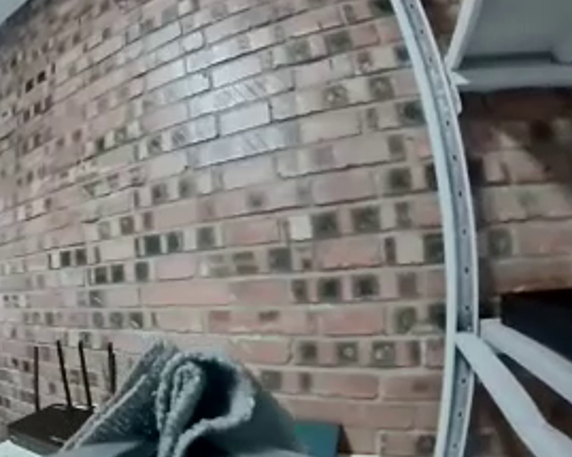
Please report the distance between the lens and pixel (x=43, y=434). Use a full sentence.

Looking through the camera, pixel (x=43, y=434) is about 46.2 centimeters away.

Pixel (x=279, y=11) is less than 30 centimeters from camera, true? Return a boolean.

False

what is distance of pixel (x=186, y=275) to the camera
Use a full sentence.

The depth of pixel (x=186, y=275) is 67.5 centimeters.

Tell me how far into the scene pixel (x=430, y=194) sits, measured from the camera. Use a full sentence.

Pixel (x=430, y=194) has a depth from the camera of 58.5 centimeters.

